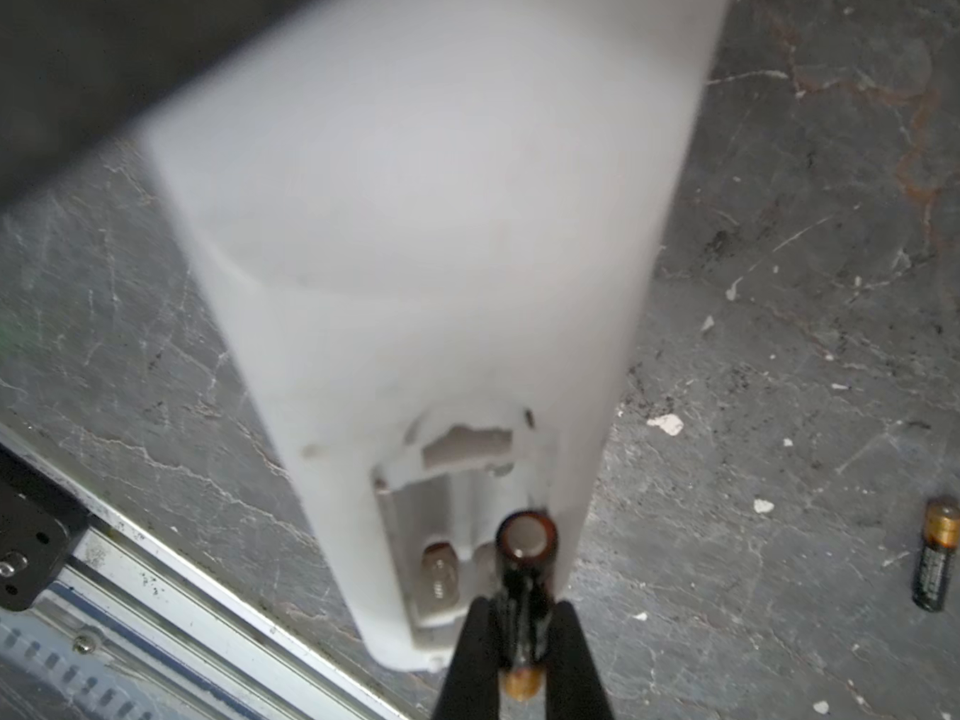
**Question:** When the wrist drifts left in the image from above the spare battery at (x=936, y=553), is it going away from or toward the remote at (x=437, y=219)?
(A) away from
(B) toward
**Answer:** B

**Question:** Using a depth slice that isolates whichever of the spare battery at (x=936, y=553) and the remote at (x=437, y=219) is nearer, would the slice exclude the remote at (x=437, y=219)?
(A) yes
(B) no
**Answer:** B

**Question:** If the spring at (x=437, y=577) and the remote at (x=437, y=219) swapped places, would the spring at (x=437, y=577) end up closer to the camera than it is now?
(A) no
(B) yes
**Answer:** B

**Question:** If both were the same real size, which would look smaller in the photo: the spring at (x=437, y=577) or the spare battery at (x=936, y=553)?
(A) the spring
(B) the spare battery
**Answer:** B

**Question:** From the camera's view, which of the two is not the leftmost: the spare battery at (x=936, y=553) or the spring at (x=437, y=577)?
(A) the spare battery
(B) the spring
**Answer:** A

